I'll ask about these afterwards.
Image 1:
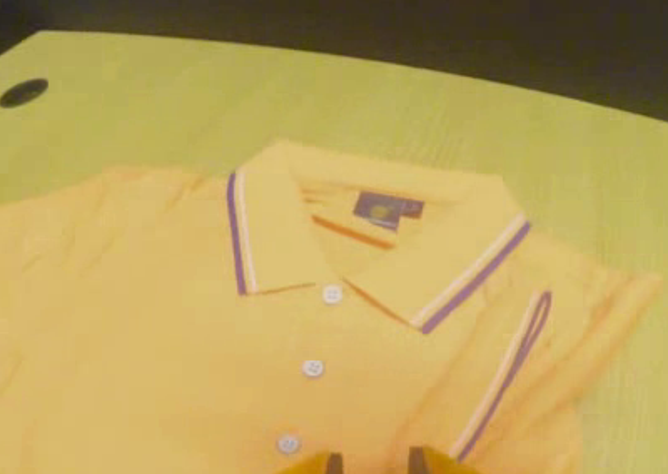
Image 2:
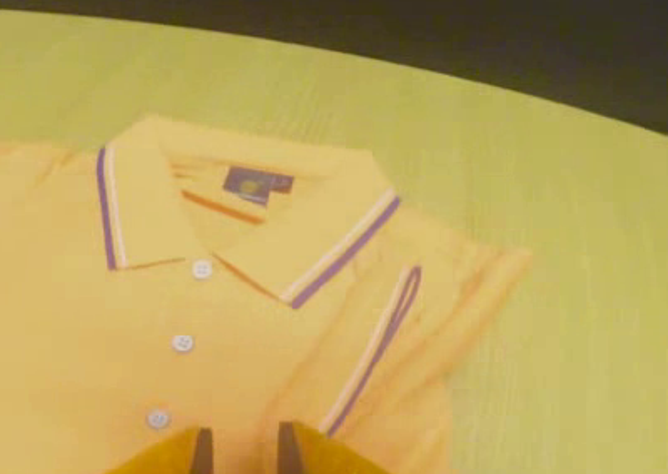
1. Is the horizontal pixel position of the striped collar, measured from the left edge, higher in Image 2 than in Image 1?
no
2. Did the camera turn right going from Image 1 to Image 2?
yes
